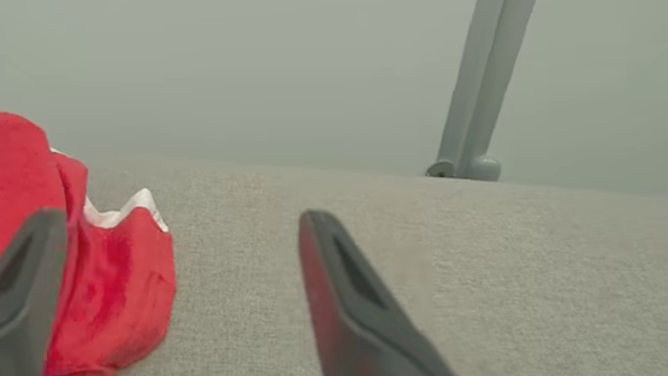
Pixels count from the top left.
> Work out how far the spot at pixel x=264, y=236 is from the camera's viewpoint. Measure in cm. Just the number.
38.1
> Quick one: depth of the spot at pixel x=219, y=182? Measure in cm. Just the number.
44.6
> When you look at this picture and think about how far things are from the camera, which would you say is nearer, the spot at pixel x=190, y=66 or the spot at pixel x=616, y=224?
spot at pixel x=616, y=224
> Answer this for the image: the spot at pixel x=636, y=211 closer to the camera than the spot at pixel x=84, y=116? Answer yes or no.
Yes
